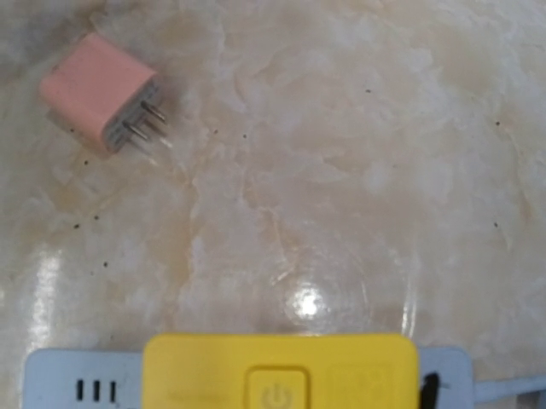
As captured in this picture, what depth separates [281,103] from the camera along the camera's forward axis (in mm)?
218

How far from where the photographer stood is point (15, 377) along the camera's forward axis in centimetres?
16.7

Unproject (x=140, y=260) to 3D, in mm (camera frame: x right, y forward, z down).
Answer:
(-57, 188, 25)

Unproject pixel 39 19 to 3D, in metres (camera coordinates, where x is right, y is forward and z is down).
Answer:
(-0.132, 0.223, -0.107)

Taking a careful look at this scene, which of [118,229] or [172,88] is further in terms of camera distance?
[172,88]

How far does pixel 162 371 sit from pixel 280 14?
0.212 meters

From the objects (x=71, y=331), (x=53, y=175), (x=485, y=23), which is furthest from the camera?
(x=485, y=23)

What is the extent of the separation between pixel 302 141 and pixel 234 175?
0.038 metres

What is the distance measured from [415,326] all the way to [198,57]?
173 mm

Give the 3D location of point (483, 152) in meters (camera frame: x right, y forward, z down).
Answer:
(0.115, 0.219, -0.028)

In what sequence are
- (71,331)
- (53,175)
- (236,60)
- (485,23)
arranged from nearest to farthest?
(71,331) < (53,175) < (236,60) < (485,23)

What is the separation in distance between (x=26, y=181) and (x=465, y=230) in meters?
0.216

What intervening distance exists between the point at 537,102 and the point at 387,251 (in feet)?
0.458

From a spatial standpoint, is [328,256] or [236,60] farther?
[236,60]

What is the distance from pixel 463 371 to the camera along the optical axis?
157 millimetres

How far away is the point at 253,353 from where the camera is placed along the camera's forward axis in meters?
0.079

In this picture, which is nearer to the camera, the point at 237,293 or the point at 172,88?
the point at 237,293

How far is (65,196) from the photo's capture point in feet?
0.635

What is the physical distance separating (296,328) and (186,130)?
4.19 inches

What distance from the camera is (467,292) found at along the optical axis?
195mm

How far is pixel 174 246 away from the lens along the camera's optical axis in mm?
191

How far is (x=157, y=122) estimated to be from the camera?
0.686 ft

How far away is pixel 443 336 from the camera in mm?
188
